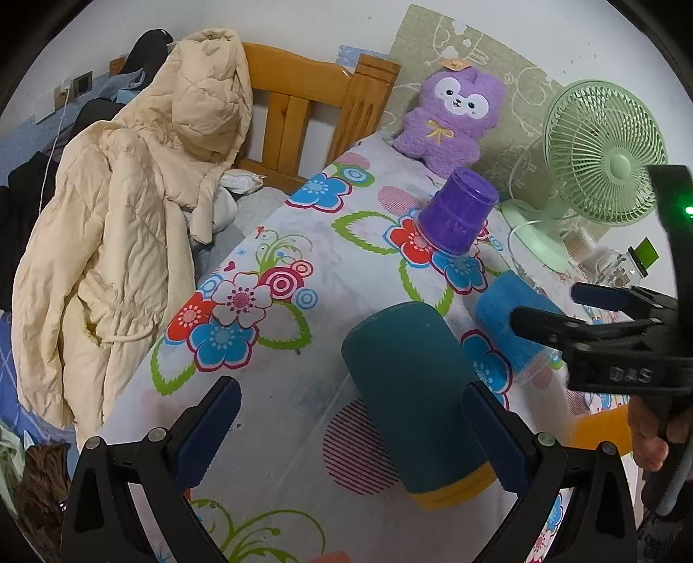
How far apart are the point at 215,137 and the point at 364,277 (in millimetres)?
440

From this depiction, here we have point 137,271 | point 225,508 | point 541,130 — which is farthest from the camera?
point 541,130

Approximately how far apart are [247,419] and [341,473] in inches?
2.40

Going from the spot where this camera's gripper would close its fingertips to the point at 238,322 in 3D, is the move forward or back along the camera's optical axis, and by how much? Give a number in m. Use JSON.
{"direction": "forward", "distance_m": 0.031}

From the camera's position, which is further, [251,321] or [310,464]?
[251,321]

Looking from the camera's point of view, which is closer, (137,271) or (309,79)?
(137,271)

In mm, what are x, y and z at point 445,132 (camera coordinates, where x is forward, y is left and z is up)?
(332, -149, 263)

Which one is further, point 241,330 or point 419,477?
point 241,330

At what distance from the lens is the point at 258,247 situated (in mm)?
199

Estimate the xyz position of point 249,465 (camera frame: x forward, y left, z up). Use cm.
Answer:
(11.7, 5.4, -8.8)

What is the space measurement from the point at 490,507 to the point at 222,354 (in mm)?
216

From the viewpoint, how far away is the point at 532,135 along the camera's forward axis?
0.34 m

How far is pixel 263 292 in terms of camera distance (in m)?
0.18

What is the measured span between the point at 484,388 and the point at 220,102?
0.51 m

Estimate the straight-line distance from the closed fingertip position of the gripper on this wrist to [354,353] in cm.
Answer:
1.1

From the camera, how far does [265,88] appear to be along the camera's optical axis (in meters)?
0.40

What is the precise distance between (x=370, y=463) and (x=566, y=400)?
238 mm

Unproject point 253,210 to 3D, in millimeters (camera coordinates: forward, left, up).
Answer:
(459, 181, 173)

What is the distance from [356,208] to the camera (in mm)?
263

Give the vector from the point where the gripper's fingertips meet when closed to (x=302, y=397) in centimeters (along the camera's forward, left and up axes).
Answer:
(1.8, 2.7, -2.1)

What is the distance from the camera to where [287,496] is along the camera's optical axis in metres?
0.11

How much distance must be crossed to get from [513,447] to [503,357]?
0.568 ft

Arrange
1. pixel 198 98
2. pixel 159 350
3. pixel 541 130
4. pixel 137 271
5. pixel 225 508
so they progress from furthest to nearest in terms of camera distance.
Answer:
1. pixel 541 130
2. pixel 198 98
3. pixel 137 271
4. pixel 159 350
5. pixel 225 508

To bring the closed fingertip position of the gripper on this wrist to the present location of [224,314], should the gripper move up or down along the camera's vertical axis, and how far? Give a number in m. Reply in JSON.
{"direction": "up", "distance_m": 0.027}

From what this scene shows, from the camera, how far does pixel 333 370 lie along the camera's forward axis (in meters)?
0.16

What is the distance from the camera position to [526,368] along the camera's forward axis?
0.570 ft

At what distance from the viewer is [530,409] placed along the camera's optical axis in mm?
188
